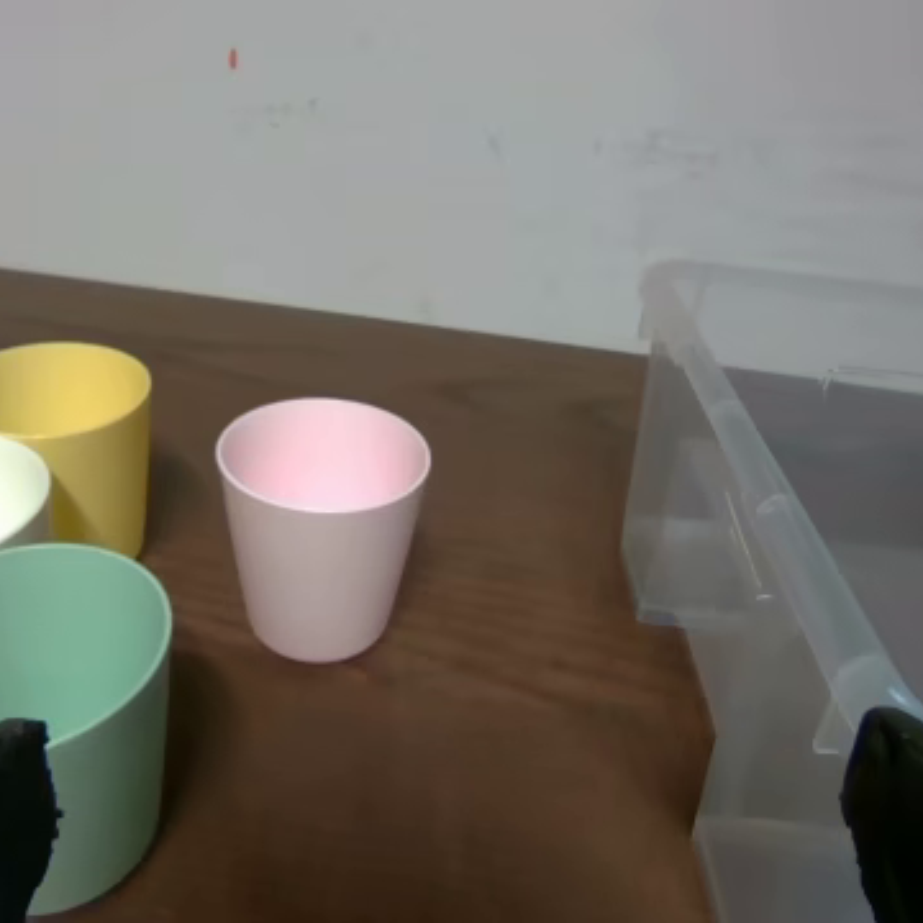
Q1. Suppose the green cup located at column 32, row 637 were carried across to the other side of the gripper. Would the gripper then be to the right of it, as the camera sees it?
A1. no

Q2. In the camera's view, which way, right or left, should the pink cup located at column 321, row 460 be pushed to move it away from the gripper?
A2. left

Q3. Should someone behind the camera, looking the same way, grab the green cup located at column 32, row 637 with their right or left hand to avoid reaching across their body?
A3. left

